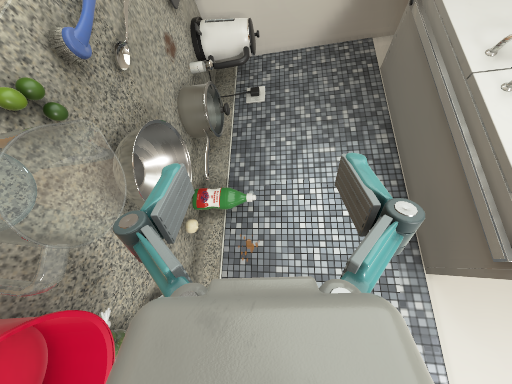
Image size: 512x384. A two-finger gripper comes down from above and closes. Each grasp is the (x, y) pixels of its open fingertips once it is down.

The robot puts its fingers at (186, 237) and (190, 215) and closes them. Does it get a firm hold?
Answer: Yes

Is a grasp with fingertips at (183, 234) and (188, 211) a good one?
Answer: No

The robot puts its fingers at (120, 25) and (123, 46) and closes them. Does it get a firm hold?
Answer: No

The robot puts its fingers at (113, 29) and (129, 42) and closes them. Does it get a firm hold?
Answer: Yes

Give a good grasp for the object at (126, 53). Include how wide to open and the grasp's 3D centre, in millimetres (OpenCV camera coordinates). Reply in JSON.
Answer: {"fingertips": [[112, 26], [130, 46]], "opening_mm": 46, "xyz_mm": [-287, -332, 442]}

